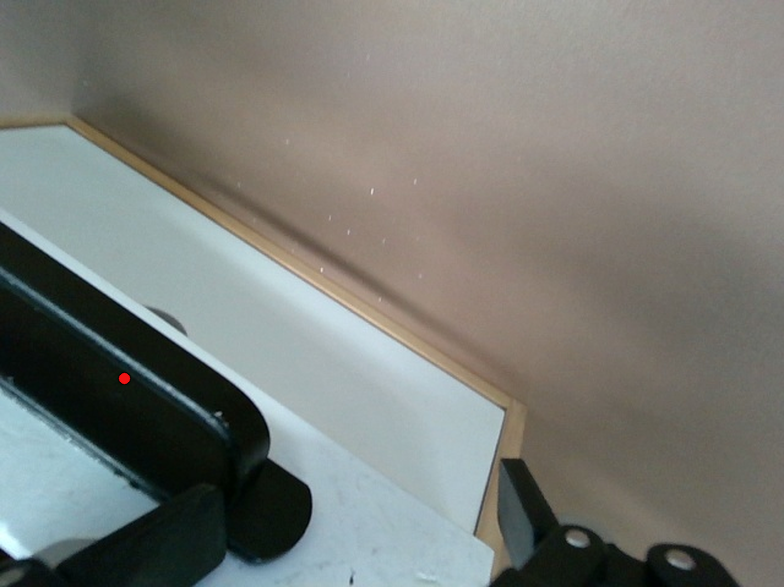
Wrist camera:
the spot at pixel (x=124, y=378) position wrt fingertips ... Left 0.07 m, up 0.04 m, back 0.02 m.
